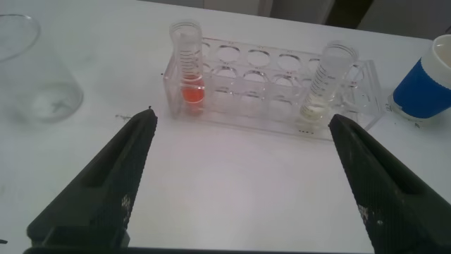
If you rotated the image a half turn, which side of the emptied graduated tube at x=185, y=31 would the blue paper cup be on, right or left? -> Left.
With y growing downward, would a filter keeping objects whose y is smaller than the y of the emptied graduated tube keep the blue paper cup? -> No.
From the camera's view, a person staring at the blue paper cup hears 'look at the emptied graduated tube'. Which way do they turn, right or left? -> Left.
